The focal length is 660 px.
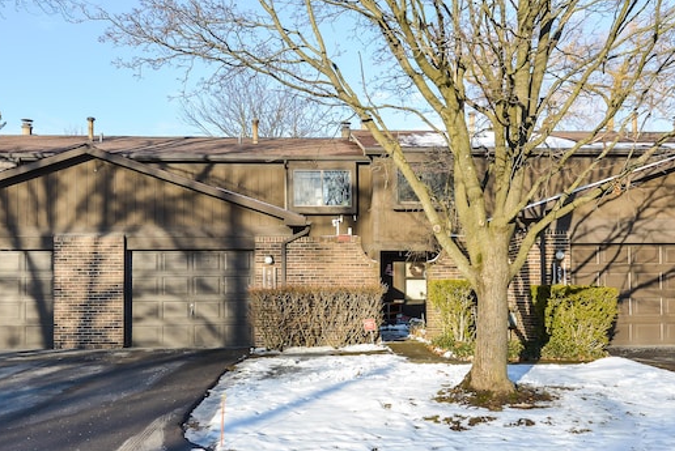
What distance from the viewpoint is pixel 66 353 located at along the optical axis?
45.6 feet

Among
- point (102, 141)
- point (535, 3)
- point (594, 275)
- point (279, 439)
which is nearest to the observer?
point (279, 439)

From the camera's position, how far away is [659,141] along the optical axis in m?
8.02

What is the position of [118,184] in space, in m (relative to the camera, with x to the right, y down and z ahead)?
(-4.86, -0.90, 14.84)

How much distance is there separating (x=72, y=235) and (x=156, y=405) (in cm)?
704

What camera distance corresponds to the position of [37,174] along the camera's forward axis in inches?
581

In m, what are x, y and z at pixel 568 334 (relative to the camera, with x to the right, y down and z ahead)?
(4.40, 2.07, 12.38)

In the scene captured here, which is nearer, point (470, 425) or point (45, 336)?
point (470, 425)

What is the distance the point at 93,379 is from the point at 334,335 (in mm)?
4924

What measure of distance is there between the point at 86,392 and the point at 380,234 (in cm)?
888

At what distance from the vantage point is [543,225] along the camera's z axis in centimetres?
862

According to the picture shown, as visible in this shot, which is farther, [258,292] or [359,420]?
[258,292]

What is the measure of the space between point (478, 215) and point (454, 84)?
71.8 inches

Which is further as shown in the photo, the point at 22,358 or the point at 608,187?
the point at 22,358

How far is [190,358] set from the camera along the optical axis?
12954 mm

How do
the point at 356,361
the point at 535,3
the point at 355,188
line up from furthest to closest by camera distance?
the point at 355,188
the point at 356,361
the point at 535,3

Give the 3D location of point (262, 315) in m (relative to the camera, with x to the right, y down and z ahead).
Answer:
(-1.57, 1.89, 13.81)

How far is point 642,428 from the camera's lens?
728 centimetres

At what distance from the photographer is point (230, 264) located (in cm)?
1487

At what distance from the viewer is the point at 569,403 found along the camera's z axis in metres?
8.46

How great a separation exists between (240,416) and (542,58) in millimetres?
6179

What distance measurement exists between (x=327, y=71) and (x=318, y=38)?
481 mm

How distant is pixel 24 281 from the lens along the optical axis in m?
14.8
